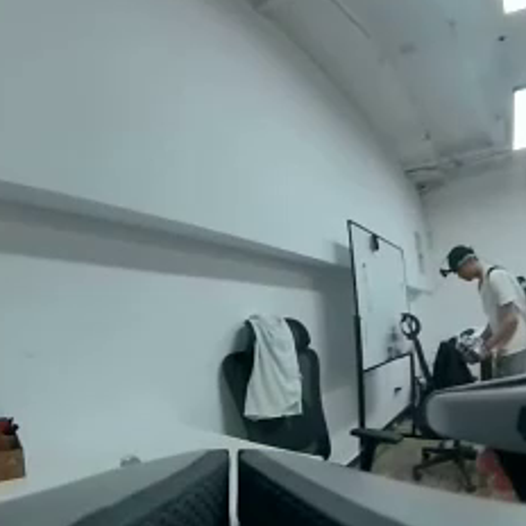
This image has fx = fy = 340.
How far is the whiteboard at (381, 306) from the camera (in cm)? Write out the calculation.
Physical size ~ 92.6 cm
Edges: (375, 234), (387, 361)
Apparent size = sqrt((387 - 375)**2 + (361 - 234)**2) = 128 px
Depth = focal length * physical size / apparent size = 340 * 92.6 / 128 = 246.0 cm
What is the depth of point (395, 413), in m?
3.257
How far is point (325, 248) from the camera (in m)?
2.032
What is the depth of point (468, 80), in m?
2.681
